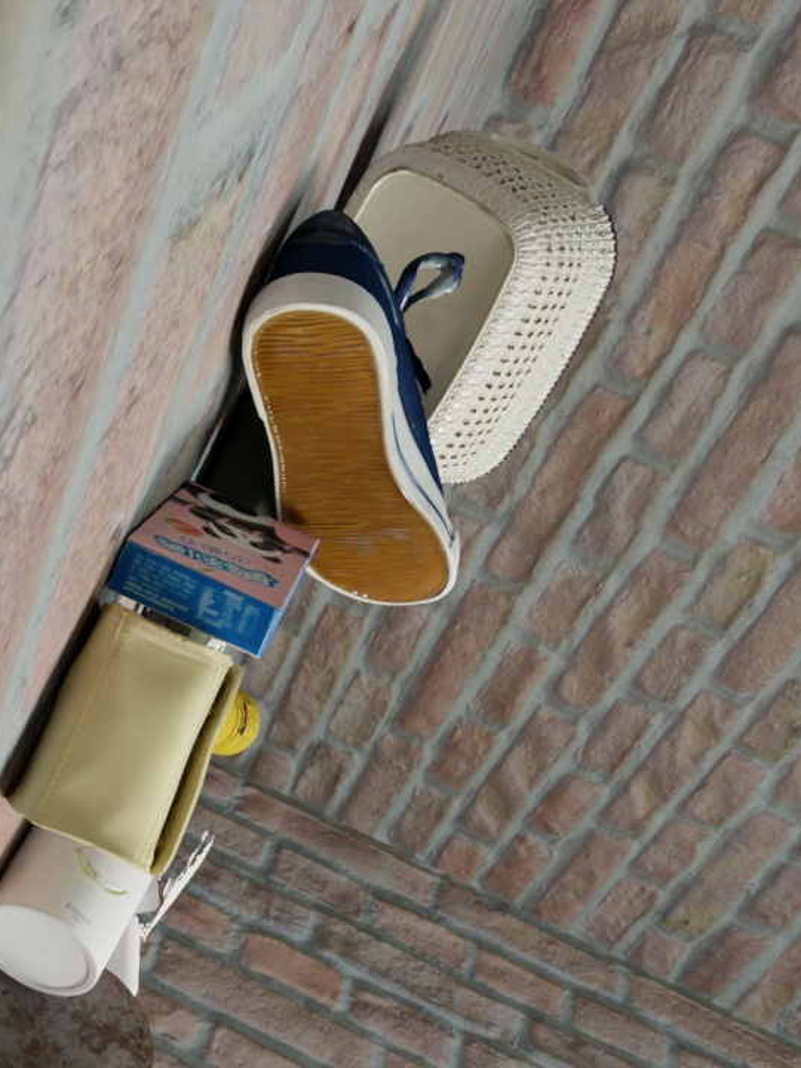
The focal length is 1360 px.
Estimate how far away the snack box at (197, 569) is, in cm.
75.0
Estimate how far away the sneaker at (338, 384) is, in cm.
81.5
